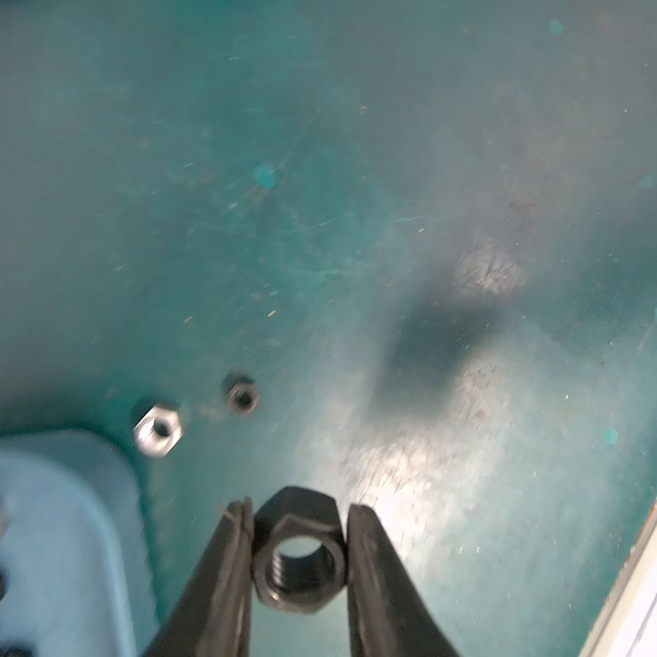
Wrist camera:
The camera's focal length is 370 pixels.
If someone looked at this image through the back of the sheet, on which side of the black nut at (298, 582) would they see the silver nut at (160, 432), right or left?

right

Would a stick that only spans the distance from the camera to the silver nut at (160, 432) be long enough to touch the black nut at (298, 582) from the camera?

yes

Going straight to the silver nut at (160, 432) from the black nut at (298, 582), does the wrist move toward the image's right or left side?

left

When rendering a z-buffer whose values increase with distance from the camera, which has the smaller value, the black nut at (298, 582) or the silver nut at (160, 432)?

the black nut

